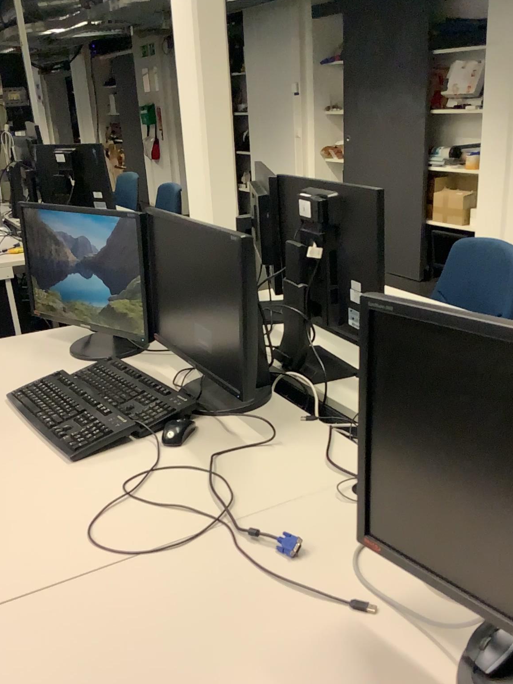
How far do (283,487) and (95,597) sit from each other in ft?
1.39

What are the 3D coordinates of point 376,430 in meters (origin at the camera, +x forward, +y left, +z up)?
(0.93, -0.16, -0.12)

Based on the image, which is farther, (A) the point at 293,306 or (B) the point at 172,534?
(A) the point at 293,306

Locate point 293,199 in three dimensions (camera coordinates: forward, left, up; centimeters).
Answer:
(194, -10, 39)

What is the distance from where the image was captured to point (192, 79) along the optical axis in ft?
11.6

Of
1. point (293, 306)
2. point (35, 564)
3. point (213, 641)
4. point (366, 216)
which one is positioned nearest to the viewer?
point (213, 641)

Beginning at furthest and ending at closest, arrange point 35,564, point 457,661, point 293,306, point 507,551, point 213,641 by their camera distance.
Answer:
point 293,306 → point 35,564 → point 213,641 → point 457,661 → point 507,551

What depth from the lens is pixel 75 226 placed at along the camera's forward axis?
215 cm

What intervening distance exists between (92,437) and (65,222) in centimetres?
87

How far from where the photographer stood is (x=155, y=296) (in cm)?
190

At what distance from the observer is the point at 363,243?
5.38 feet

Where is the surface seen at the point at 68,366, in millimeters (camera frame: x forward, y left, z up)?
(2013, 532, -71)

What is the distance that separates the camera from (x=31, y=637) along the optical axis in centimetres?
101

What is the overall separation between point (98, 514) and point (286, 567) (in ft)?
1.27

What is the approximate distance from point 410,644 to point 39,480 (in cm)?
83

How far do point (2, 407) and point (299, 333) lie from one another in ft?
2.70

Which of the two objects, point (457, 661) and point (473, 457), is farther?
point (457, 661)

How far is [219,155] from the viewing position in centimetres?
360

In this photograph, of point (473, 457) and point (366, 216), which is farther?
point (366, 216)

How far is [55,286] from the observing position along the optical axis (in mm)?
2255

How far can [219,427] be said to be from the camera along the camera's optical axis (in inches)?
64.4

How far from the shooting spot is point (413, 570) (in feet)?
3.56

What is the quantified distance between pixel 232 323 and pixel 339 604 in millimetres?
694
